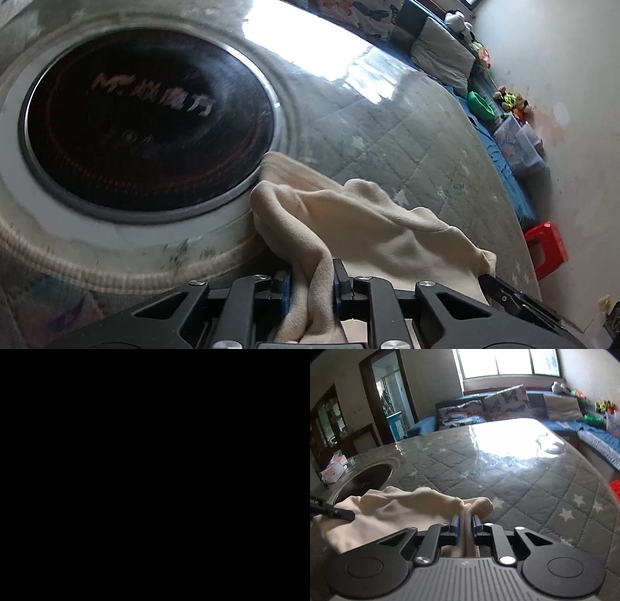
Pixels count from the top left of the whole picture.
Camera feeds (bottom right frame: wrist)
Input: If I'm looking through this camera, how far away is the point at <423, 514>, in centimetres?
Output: 17.1 cm
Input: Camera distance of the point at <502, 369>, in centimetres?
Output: 201.7 cm
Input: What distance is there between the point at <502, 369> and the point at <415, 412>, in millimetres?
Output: 1815 mm
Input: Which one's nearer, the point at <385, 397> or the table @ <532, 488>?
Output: the table @ <532, 488>
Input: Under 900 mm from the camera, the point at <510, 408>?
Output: no
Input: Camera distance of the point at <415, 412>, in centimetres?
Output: 200.2 cm
